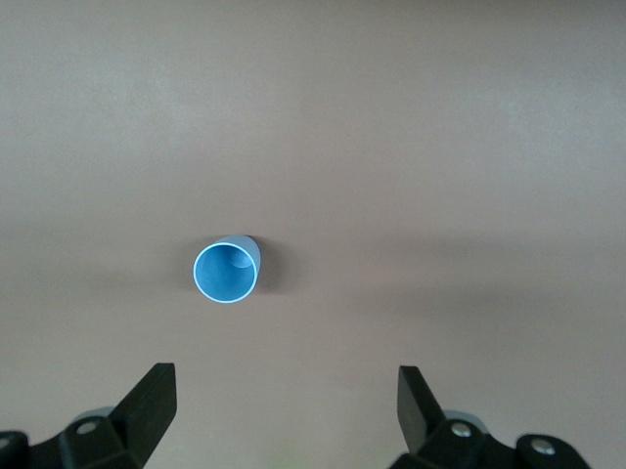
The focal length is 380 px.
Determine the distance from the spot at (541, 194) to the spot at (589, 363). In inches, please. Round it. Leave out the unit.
11
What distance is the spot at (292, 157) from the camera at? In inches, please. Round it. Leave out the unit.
21
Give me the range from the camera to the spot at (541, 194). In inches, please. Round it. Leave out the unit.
21
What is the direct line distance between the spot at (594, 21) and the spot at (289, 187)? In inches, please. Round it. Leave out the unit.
18
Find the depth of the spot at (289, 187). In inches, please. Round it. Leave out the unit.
21
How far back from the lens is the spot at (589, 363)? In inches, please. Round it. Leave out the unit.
24
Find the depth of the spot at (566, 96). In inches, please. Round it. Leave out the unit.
20
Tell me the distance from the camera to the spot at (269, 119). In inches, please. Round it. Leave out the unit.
21
